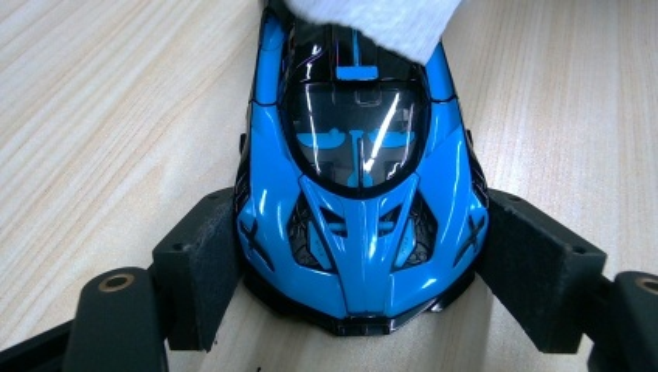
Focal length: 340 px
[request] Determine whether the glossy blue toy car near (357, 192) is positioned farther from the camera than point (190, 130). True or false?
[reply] false
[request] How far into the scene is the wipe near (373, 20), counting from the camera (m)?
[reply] 0.086 m
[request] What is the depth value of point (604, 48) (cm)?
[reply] 14.4 cm
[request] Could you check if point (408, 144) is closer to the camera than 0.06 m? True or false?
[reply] false
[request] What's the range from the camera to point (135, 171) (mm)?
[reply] 119 mm
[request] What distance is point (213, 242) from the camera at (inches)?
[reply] 2.8 in
